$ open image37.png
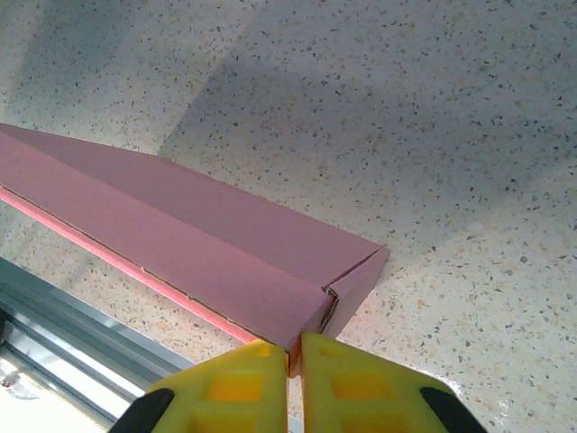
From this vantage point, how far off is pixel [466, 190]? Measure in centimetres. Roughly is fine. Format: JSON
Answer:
{"estimate_cm": 20}
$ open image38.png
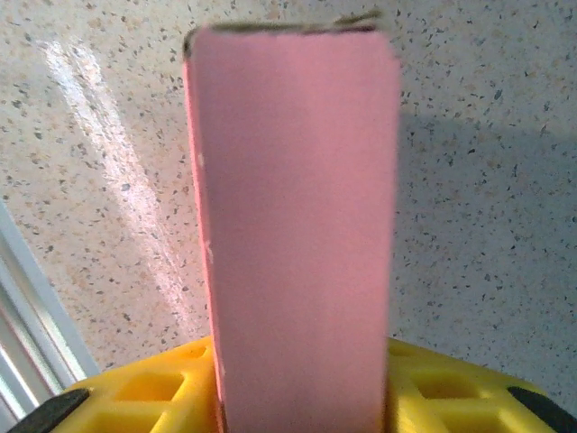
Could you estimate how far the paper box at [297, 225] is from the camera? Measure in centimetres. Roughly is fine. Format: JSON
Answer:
{"estimate_cm": 5}
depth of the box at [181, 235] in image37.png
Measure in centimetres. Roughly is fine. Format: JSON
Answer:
{"estimate_cm": 11}
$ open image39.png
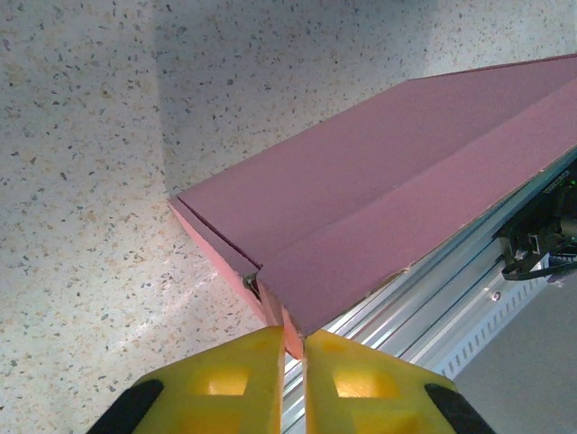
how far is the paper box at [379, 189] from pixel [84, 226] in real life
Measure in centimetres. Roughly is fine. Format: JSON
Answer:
{"estimate_cm": 16}
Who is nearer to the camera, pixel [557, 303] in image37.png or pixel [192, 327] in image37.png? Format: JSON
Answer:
{"estimate": "pixel [557, 303] in image37.png"}
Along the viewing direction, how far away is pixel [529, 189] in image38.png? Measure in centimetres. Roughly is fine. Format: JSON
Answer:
{"estimate_cm": 19}
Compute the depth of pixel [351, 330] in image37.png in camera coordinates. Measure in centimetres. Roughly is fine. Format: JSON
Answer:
{"estimate_cm": 23}
